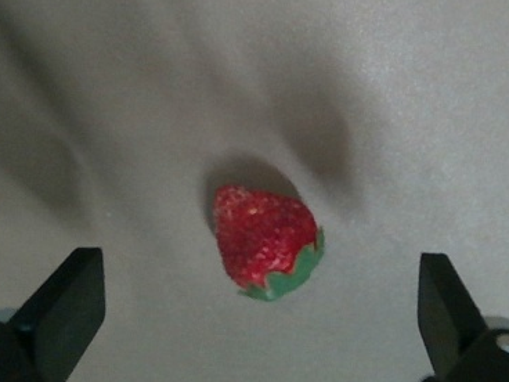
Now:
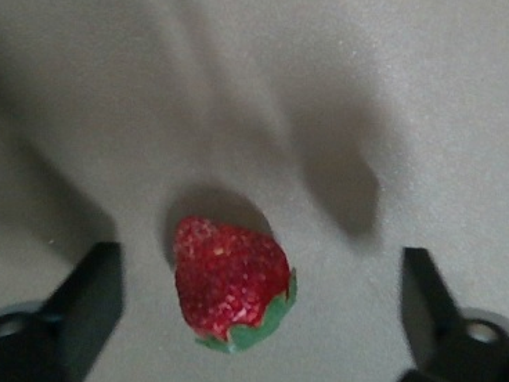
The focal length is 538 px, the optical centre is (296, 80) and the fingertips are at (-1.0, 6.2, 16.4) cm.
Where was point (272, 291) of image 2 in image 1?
[301, 242]
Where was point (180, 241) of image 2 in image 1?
[219, 206]
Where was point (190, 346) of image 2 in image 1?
[233, 299]
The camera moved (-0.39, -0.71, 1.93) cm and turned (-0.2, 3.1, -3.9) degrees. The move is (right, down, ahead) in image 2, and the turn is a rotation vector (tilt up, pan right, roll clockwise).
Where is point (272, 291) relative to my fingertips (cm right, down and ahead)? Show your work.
Match in image 1: (301, 242)
Lens distortion: small
Corrected for the turn = (301, 242) rotated by (0.2, -3.1, 3.9) degrees = (261, 239)
Shift in y = 239 - 291 = -52 px
Pixels from centre = 239 - 80 = 159 px
Depth = (focal length * move down - pixels from centre * move ahead) / shift = (538 * (-0.71) - 159 * 1.93) / (-52) = (-381.98 - 306.87) / (-52) = -688.85 / (-52) = 13.2 cm
Right of the camera = (x - centre x) * depth / focal length = (272 - 296) * 13.2 / 538 = -0.6 cm
Down from the camera = (y - centre y) * depth / focal length = (291 - 80) * 13.2 / 538 = 5.2 cm
From the fingertips = (right, down, depth) - fingertips = (-0.6, 5.2, 13.2) - (-1.0, 6.2, 16.4) = (0.4, -1.0, -3.2) cm
Would the fingertips close on that exact spot? maybe
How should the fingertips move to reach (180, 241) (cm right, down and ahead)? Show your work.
Match in image 1: (219, 206)
Lens distortion: small
Corrected for the turn = (219, 206) rotated by (0.2, -3.1, 3.9) degrees = (181, 199)
Shift in y = 199 - 241 = -42 px
Pixels from centre = 199 - 80 = 119 px
Depth = (focal length * move down - pixels from centre * move ahead) / shift = (538 * (-0.71) - 119 * 1.93) / (-42) = (-381.98 - 229.67) / (-42) = -611.65 / (-42) = 14.6 cm
Right of the camera = (x - centre x) * depth / focal length = (180 - 296) * 14.6 / 538 = -3.1 cm
Down from the camera = (y - centre y) * depth / focal length = (241 - 80) * 14.6 / 538 = 4.4 cm
From the fingertips = (right, down, depth) - fingertips = (-3.1, 4.4, 14.6) - (-1.0, 6.2, 16.4) = (-2.1, -1.8, -1.8) cm
Would the fingertips close on that exact spot? no
